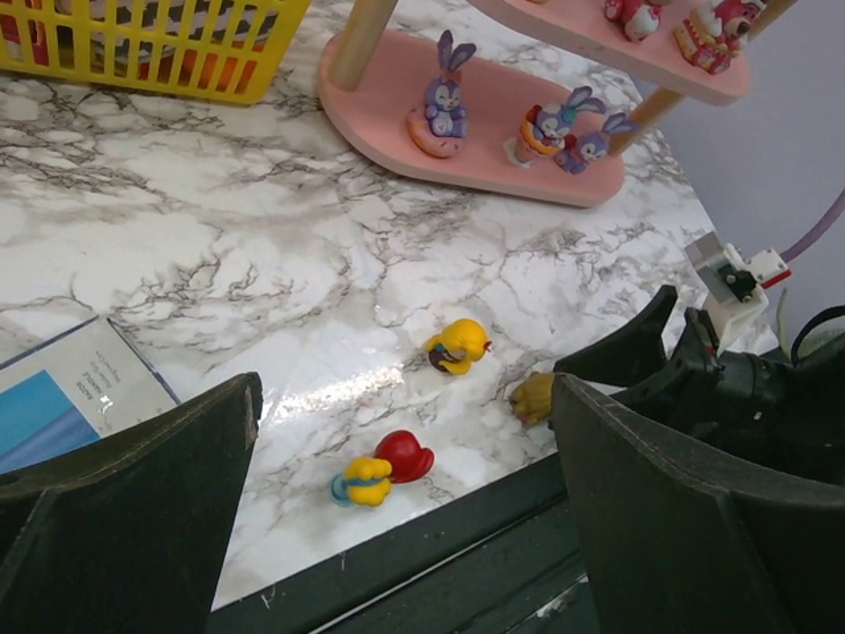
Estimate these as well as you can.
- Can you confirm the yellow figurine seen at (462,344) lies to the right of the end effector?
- yes
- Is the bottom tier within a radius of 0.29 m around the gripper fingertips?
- no
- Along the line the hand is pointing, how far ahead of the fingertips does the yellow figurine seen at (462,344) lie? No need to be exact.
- 0.16 m
